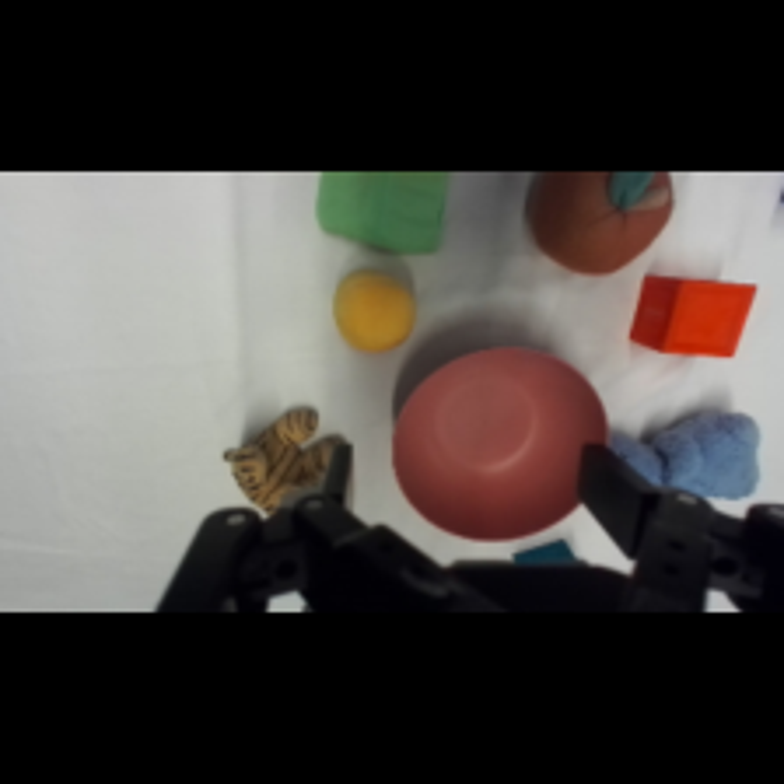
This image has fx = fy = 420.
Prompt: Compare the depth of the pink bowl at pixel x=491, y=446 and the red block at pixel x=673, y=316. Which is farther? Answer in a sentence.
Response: Given the pink bowl at pixel x=491, y=446 and the red block at pixel x=673, y=316, the farther one from the lens is the pink bowl.

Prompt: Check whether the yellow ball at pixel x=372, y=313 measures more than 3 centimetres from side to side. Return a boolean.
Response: true

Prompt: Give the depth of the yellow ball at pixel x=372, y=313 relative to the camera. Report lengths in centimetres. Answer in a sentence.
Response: The yellow ball at pixel x=372, y=313 is at a depth of 31.2 centimetres.

